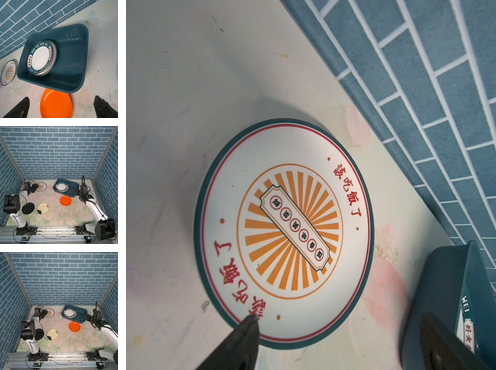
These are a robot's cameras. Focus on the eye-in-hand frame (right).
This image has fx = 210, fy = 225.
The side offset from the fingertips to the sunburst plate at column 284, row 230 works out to 4.6 centimeters left.
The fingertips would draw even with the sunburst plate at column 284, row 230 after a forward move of 9.4 centimeters.
